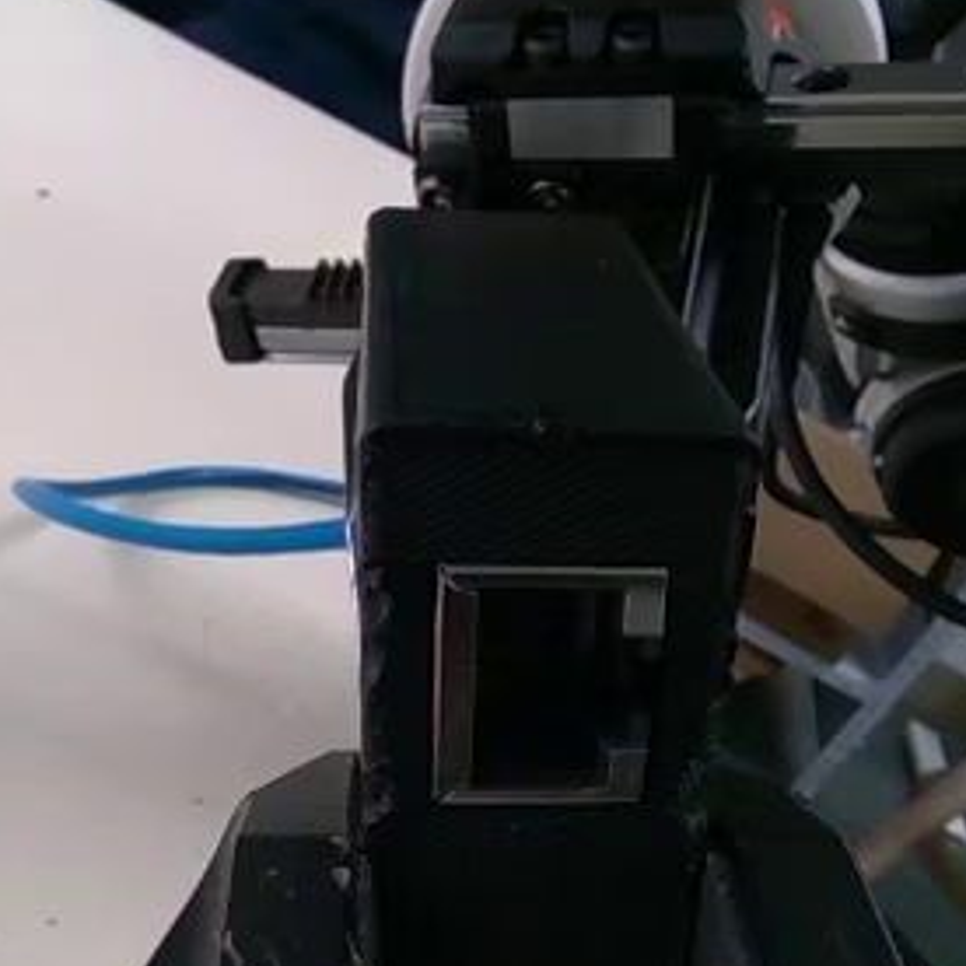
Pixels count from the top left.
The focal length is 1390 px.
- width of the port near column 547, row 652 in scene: 1.2 centimeters
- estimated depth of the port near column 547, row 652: 7.9 centimeters
